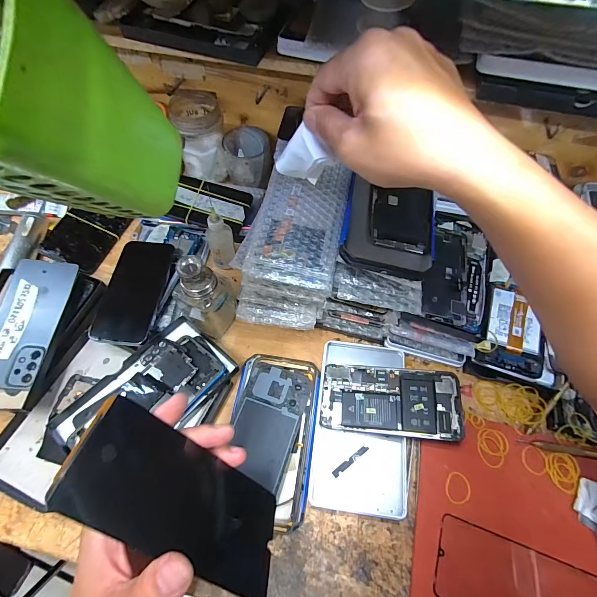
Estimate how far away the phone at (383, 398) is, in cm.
38.8
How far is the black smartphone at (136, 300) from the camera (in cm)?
43.6
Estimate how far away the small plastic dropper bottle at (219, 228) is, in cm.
44.1
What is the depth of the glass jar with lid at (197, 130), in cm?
52.4
